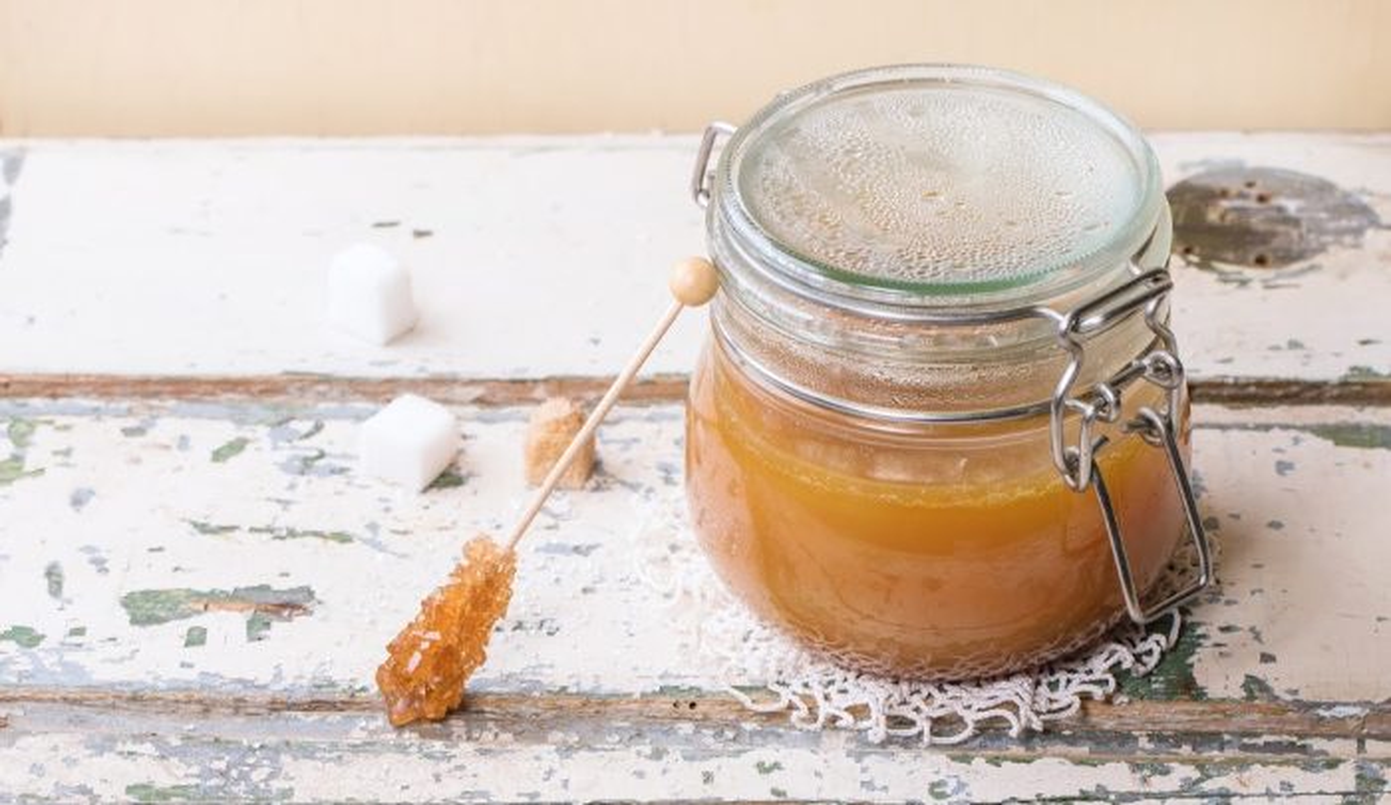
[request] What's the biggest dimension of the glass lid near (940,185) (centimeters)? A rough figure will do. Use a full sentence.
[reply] Measured along its longest side, the glass lid near (940,185) is about 9 centimetres.
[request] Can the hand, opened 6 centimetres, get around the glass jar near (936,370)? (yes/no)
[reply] No
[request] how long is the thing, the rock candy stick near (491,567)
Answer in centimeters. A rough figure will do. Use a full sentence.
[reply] At full length, the rock candy stick near (491,567) measures close to 12 centimetres.
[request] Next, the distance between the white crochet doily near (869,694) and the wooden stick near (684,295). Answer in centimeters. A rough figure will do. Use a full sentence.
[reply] The distance separating the white crochet doily near (869,694) and the wooden stick near (684,295) is roughly 10 centimetres.
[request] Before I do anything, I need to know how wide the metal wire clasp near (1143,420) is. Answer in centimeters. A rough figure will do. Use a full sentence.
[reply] The breadth of the metal wire clasp near (1143,420) is about 3 centimetres.
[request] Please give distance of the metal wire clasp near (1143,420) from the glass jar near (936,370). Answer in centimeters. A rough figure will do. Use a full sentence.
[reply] The direct distance between the metal wire clasp near (1143,420) and the glass jar near (936,370) works out to 5 centimetres.
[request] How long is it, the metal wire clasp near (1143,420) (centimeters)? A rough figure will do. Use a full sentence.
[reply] Judging from the image, the metal wire clasp near (1143,420) is about 7 centimetres long.
